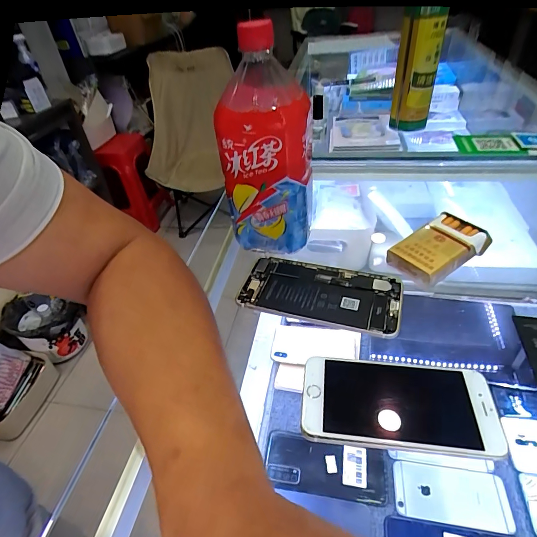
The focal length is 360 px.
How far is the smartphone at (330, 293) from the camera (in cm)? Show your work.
Edges: (245, 280), (401, 309)
Physical size across the view: about 15.7 cm
Size in pixels = sqrt((401 - 245)^2 + (309 - 280)^2) = 159 px
Distance = focal length * physical size / size in pixels = 360 * 15.7 / 159 = 35.5 cm
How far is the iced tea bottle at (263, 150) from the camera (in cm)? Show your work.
Edges: (263, 19), (263, 251)
Physical size across the view: about 23.7 cm
Size in pixels = 251 - 19 = 232 px
Distance = focal length * physical size / size in pixels = 360 * 23.7 / 232 = 36.8 cm
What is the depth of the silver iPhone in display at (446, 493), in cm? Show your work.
Edges: (394, 488), (510, 505)
Physical size across the view: about 14.9 cm
Size in pixels = sqrt((510 - 394)^2 + (505 - 488)^2) = 117 px
Distance = focal length * physical size / size in pixels = 360 * 14.9 / 117 = 45.8 cm
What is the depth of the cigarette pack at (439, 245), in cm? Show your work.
Edges: (402, 272), (474, 224)
Physical size across the view: about 9.2 cm
Size in pixels = sqrt((474 - 402)^2 + (272 - 224)^2) = 87 px
Distance = focal length * physical size / size in pixels = 360 * 9.2 / 87 = 38.1 cm
